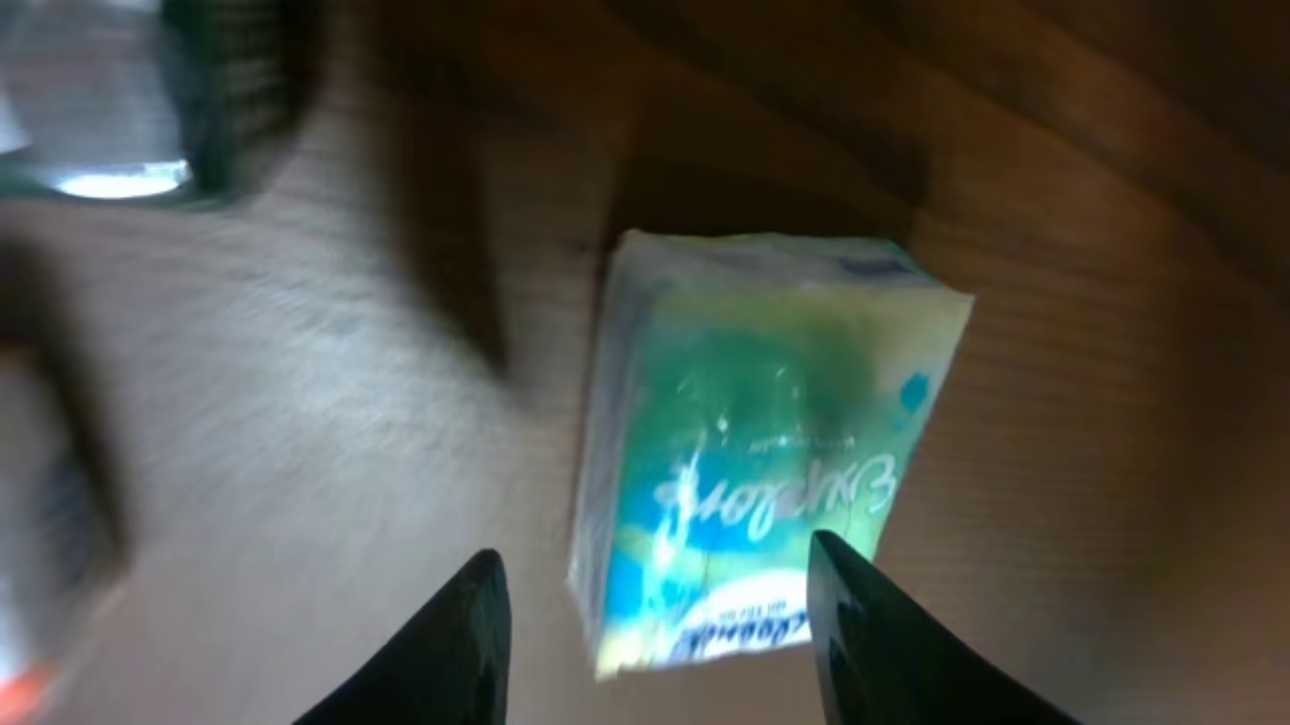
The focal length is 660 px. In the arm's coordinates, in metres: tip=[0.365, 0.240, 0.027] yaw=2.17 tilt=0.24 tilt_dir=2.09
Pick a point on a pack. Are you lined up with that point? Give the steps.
Pack: pixel (756, 486)
Where the gripper would land: (638, 599)
Gap right in the picture ≈ 0.018 m
Gap up in the picture ≈ 0.017 m
Picture right, in the arm's axes = (cos(yaw), sin(yaw)) = (cos(2.17), sin(2.17)) = (-0.564, 0.826)
Picture up, in the arm's axes = (-sin(yaw), cos(yaw)) = (-0.826, -0.564)
Move = gap right × picture right + gap up × picture up = 0.018 × (-0.564, 0.826) + 0.017 × (-0.826, -0.564) = (-0.024, 0.005) m
New position = tip + move = (0.365, 0.240) + (-0.024, 0.005) = (0.341, 0.245) m
Length of the move = √((-0.024)² + 0.005²) = 0.025 m
Lined up (within 0.02 m)? 0.025 ≥ 0.02, so no
